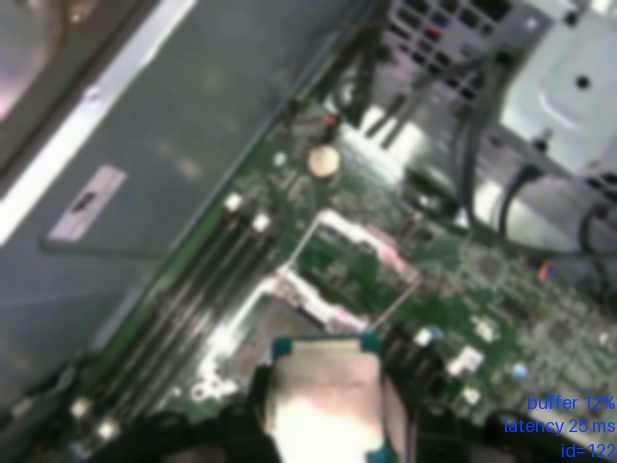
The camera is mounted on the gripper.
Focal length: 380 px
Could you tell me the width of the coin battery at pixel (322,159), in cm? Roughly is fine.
2 cm.
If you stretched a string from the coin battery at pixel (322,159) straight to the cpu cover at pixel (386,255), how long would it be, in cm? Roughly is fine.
7 cm.
